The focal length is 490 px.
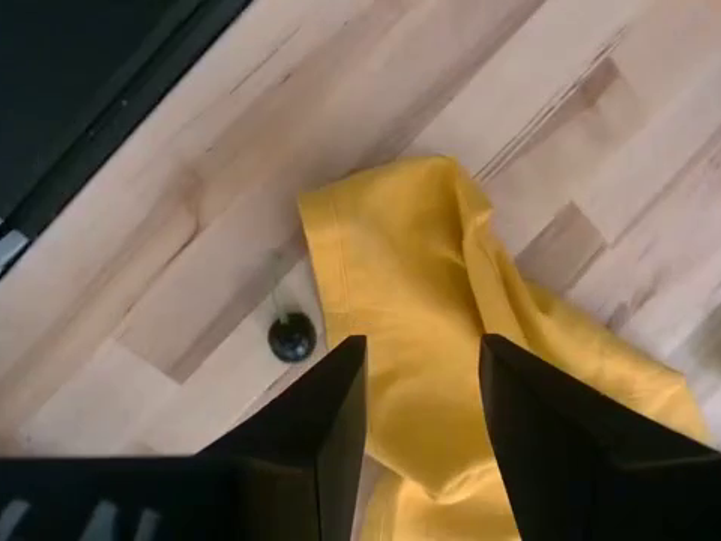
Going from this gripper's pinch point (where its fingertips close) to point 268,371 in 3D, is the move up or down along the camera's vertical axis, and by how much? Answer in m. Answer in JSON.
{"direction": "down", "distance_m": 0.036}

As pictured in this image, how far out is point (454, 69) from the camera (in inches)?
9.40

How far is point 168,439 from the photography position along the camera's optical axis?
0.27m

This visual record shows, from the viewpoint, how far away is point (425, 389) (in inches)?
10.85

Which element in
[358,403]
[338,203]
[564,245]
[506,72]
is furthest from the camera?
[564,245]

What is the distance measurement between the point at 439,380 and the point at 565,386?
204mm

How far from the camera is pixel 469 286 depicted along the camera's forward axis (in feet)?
0.84

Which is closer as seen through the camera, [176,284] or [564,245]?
[176,284]

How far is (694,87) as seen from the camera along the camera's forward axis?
262 mm

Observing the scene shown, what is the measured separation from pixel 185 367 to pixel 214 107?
130 mm

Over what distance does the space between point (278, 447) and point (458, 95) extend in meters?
0.22

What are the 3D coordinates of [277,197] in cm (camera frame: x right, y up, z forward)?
(-4.0, 3.6, 24.1)

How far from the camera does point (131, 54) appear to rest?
0.708 ft

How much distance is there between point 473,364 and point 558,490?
20.1 cm

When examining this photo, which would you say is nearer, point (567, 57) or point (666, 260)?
point (567, 57)

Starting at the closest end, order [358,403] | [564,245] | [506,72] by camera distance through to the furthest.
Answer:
[358,403] < [506,72] < [564,245]

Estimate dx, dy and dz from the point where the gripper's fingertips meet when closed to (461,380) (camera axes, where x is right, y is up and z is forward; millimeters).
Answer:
(42, -44, 165)

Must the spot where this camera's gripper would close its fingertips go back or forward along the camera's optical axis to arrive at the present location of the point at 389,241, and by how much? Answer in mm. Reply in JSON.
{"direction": "forward", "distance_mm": 128}

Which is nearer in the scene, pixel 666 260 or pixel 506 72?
pixel 506 72

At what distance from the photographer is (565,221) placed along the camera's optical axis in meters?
0.27

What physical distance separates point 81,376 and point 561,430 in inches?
9.77

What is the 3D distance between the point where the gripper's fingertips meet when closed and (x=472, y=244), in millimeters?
141

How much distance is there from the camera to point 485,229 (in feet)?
0.80

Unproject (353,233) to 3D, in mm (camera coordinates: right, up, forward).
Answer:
(-3, 17, 224)

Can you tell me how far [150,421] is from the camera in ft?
0.85

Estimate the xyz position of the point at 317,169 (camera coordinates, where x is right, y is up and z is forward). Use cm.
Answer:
(-2.1, 5.0, 24.1)

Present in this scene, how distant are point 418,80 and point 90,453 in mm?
254
